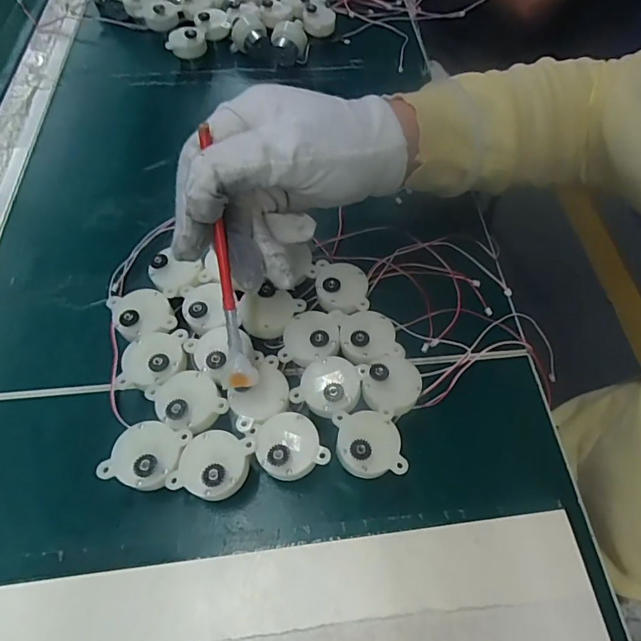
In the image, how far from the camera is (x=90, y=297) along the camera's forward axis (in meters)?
0.313

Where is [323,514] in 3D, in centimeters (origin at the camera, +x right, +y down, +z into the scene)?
(0.2, 10.2, 24.4)

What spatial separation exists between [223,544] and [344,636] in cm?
7.2

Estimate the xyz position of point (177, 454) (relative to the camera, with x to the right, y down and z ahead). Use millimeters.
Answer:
(-71, 67, 238)

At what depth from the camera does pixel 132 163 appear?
1.272 feet

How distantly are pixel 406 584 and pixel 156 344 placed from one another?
0.182 m

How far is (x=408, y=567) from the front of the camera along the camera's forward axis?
0.229 m

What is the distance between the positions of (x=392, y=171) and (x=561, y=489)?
19.6 cm

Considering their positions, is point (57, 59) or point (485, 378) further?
point (57, 59)

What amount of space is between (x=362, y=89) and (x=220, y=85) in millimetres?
134

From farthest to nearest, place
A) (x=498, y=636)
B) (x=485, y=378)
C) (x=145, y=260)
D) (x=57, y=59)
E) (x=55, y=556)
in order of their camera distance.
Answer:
(x=57, y=59) → (x=145, y=260) → (x=485, y=378) → (x=55, y=556) → (x=498, y=636)

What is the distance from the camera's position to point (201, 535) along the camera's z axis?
0.789 feet

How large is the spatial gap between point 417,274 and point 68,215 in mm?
256

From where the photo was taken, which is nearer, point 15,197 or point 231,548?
point 231,548

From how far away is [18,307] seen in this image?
313 millimetres

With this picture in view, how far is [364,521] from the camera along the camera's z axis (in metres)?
0.242

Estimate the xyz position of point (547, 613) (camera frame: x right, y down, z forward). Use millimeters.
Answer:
(109, 140, 217)

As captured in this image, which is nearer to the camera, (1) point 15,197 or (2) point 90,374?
(2) point 90,374

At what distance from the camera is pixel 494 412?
0.899 ft

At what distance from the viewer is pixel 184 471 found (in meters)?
0.234

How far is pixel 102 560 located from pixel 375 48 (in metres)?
0.481

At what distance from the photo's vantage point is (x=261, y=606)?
0.222m

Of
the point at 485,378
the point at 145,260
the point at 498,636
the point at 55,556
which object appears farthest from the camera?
the point at 145,260
